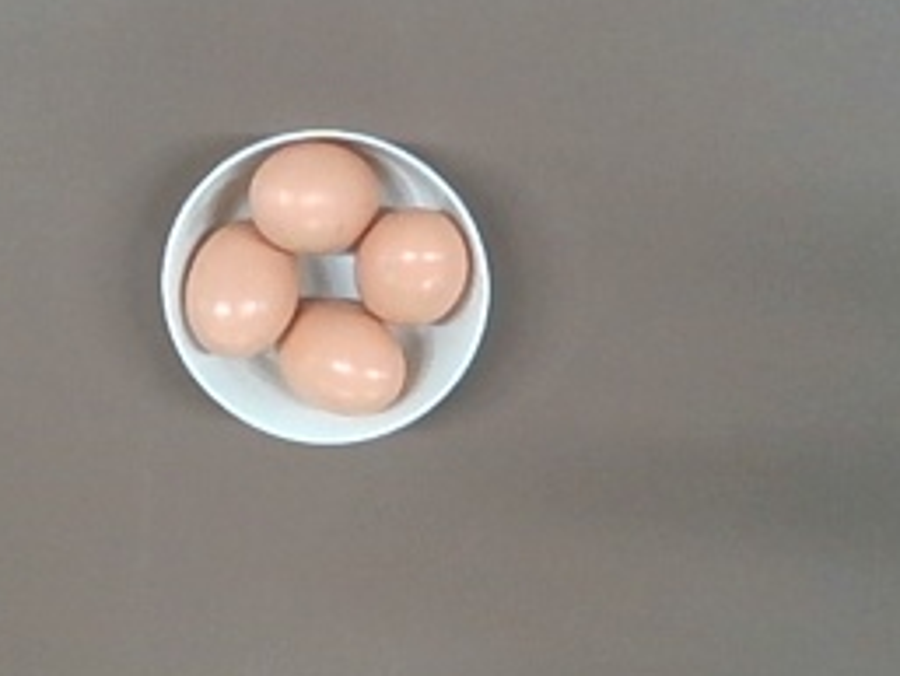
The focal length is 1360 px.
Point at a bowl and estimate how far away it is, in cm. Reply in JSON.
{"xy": [243, 383], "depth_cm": 51.8}
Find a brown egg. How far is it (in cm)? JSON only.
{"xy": [243, 285], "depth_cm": 49.3}
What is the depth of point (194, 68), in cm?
51.8
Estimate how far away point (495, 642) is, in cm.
59.3
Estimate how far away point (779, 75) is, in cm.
50.2
